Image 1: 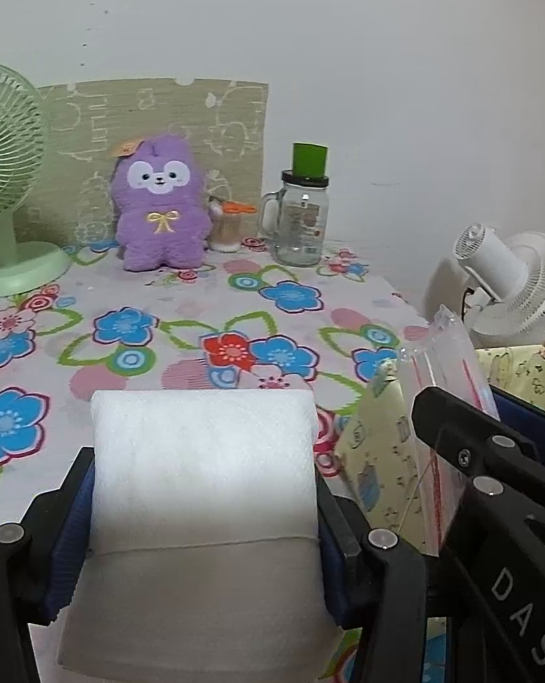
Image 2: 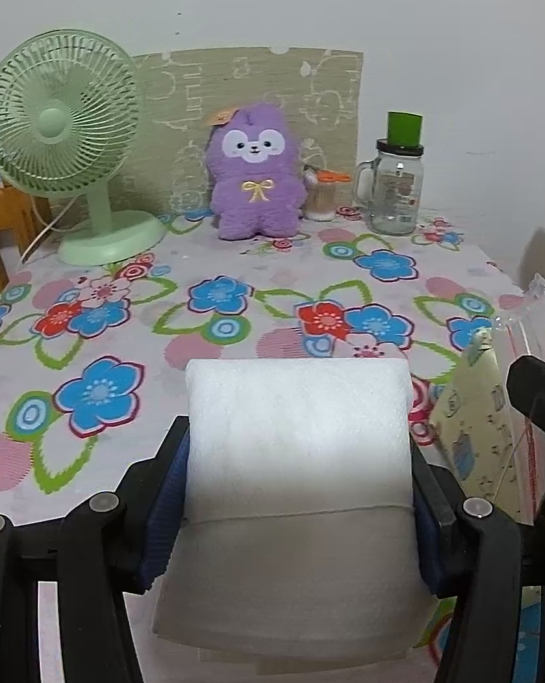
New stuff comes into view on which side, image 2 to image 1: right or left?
right

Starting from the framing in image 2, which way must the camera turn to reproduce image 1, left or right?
right

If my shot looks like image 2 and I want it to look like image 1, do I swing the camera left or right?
right

